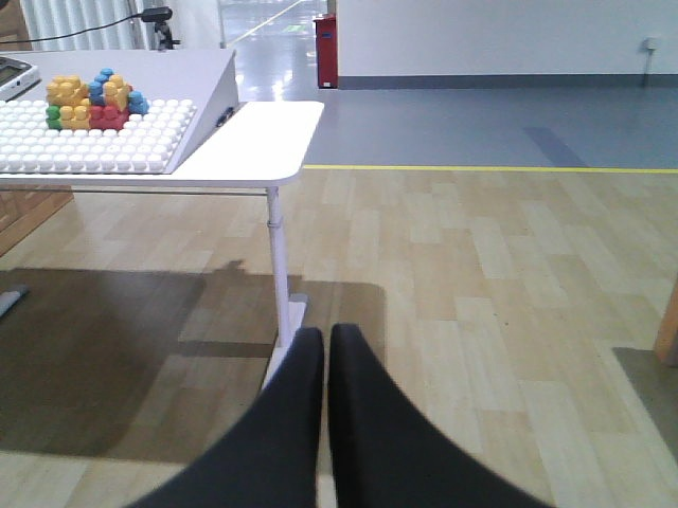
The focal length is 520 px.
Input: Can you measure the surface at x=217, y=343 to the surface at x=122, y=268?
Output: 0.62 metres
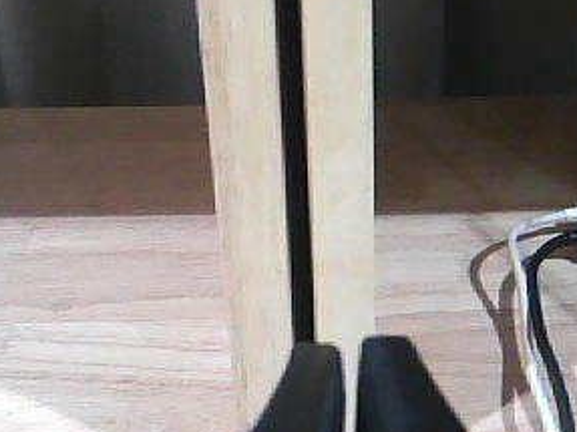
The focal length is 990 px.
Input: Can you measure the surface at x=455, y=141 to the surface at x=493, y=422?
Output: 0.22 metres
